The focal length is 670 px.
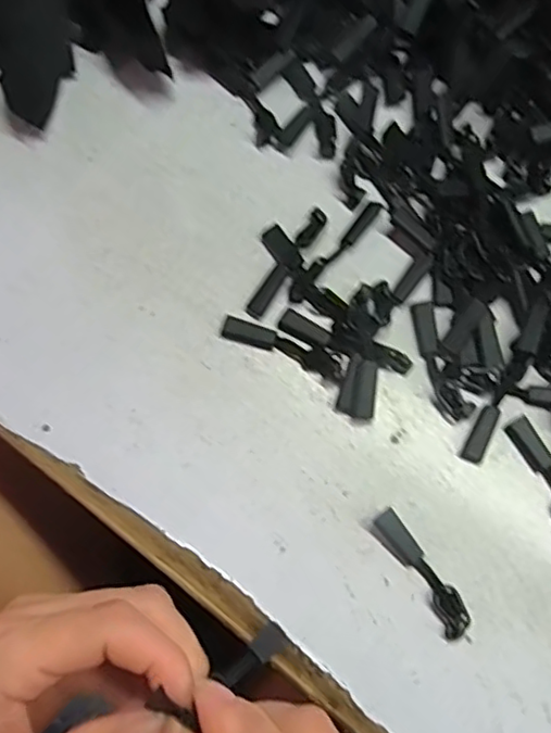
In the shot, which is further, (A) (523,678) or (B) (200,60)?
(B) (200,60)

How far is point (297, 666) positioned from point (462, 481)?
9.8 centimetres

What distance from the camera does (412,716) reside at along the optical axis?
0.24 metres

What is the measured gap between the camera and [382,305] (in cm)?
28.8

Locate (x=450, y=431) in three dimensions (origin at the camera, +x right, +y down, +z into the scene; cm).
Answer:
(7.3, 2.8, 27.3)

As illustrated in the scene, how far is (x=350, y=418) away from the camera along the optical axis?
0.28m

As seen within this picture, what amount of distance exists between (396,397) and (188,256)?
0.11m

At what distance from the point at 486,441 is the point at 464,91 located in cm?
15.9

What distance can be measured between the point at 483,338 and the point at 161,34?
0.21m

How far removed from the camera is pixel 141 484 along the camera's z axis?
272mm

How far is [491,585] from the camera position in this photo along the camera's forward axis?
0.25m

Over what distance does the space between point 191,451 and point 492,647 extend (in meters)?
0.14

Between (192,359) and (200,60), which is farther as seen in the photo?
(200,60)

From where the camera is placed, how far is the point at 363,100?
0.32 m

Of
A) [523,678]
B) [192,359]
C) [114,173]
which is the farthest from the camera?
[114,173]

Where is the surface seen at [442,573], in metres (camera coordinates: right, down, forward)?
(0.066, 0.082, 0.253)

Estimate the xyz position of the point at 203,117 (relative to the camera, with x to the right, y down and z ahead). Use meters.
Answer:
(-0.033, -0.115, 0.327)

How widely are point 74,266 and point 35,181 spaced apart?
0.155ft

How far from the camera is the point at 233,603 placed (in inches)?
10.11

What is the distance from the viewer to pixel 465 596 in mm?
251

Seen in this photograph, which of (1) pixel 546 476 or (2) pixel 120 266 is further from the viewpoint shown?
(2) pixel 120 266

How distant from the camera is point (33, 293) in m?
0.30

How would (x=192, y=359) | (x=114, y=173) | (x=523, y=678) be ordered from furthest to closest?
(x=114, y=173) > (x=192, y=359) > (x=523, y=678)
